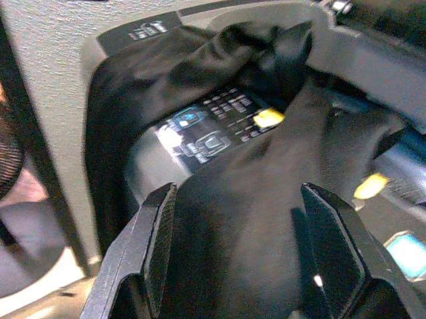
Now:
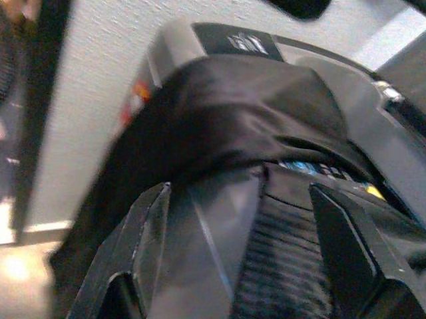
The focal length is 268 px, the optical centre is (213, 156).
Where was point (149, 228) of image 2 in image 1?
on the gripper
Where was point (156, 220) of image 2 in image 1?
on the gripper
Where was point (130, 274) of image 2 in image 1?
on the gripper
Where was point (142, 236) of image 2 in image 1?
on the gripper
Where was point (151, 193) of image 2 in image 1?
on the gripper
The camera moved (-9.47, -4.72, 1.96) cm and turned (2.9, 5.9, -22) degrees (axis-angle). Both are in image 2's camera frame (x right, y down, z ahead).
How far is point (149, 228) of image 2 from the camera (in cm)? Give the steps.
Match in image 1: it moves with the camera, so can't triangulate
Depth by eye ≈ 8.3 cm
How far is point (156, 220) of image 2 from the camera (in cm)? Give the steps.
Match in image 1: it moves with the camera, so can't triangulate
Depth by eye ≈ 9.0 cm
